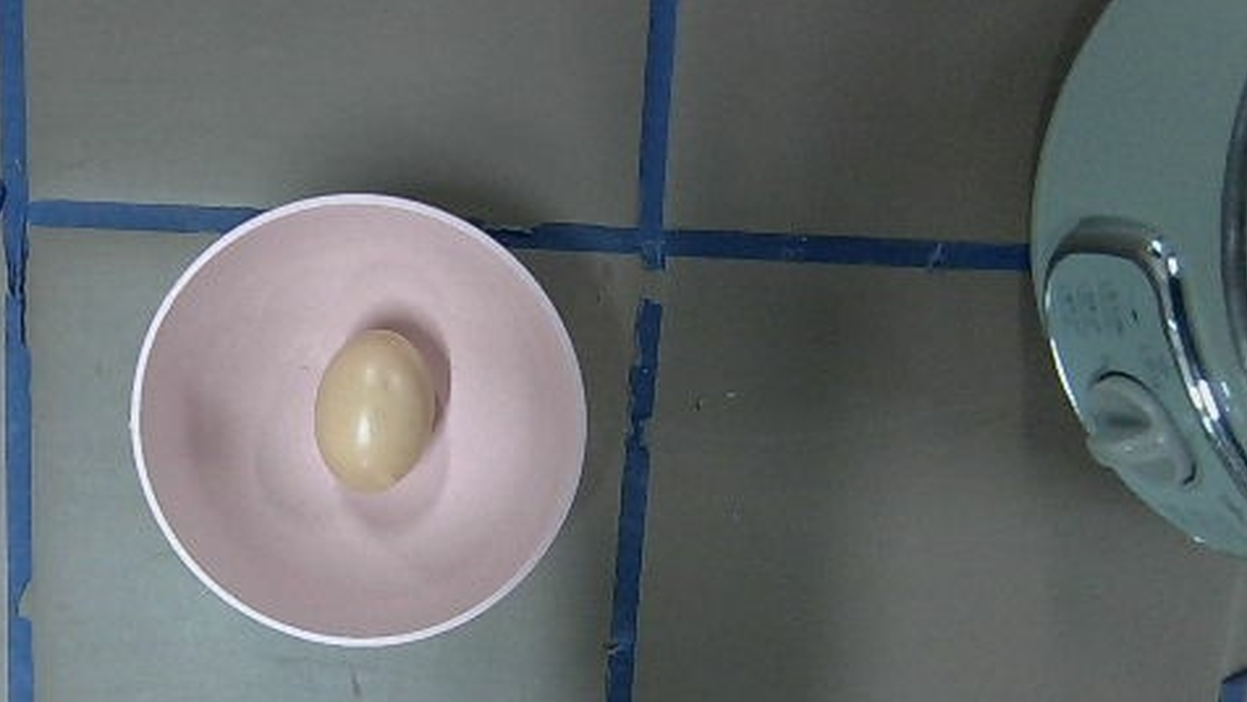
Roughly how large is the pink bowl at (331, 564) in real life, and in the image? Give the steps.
Real span ≈ 14.8 cm
Edge pixels: (198, 259), (518, 580)
Apparent span = √((518 - 198)² + (580 - 259)²) = 453 px
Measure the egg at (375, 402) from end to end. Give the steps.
Real span ≈ 5.7 cm
Edge pixels: (375, 331), (375, 491)
Apparent span = 491 - 331 = 160 px
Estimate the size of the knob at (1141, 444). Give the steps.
Real span ≈ 3.6 cm
Edge pixels: (1090, 393), (1179, 482)
Apparent span = √((1179 - 1090)² + (482 - 393)²) = 126 px
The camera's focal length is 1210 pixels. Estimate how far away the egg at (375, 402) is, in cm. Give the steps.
Distance = focal length · real span / apparent span = 1210 · 5.7 / 160 = 43.1 cm
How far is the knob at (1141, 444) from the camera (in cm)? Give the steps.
Distance = focal length · real span / apparent span = 1210 · 3.6 / 126 = 34.6 cm
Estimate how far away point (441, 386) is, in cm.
45.7
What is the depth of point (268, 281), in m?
0.43
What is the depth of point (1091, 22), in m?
0.43
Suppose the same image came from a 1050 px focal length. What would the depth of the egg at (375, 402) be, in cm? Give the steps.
Distance = focal length · real span / apparent span = 1050 · 5.7 / 160 = 37.4 cm
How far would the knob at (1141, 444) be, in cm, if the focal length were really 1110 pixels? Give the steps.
Distance = focal length · real span / apparent span = 1110 · 3.6 / 126 = 31.7 cm
